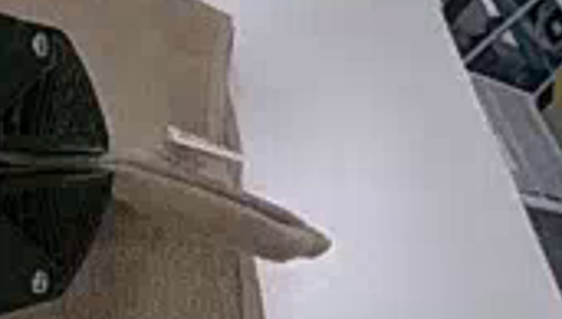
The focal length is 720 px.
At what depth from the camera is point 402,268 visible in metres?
0.428

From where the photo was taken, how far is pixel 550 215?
7.385 ft

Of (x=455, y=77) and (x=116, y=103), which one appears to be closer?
(x=116, y=103)

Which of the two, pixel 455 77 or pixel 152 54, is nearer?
pixel 152 54

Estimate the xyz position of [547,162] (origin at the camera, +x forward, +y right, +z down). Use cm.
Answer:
(230.2, 88.8, 1.1)

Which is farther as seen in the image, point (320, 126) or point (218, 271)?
point (320, 126)

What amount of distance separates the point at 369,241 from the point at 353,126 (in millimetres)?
99

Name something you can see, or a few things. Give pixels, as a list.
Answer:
- towel (218, 208)

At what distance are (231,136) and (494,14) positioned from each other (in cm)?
269.1

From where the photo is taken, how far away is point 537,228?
216.2cm

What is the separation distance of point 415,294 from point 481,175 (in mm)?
156

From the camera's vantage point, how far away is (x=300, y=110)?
1.570ft

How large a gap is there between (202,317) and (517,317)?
234 mm

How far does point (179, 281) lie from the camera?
1.059ft

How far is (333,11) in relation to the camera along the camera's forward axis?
0.584 metres

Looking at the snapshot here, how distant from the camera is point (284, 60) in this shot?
507 millimetres

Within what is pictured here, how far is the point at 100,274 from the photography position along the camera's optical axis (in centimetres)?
30.8

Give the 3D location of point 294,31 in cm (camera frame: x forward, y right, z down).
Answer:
(53.6, 1.1, -9.6)
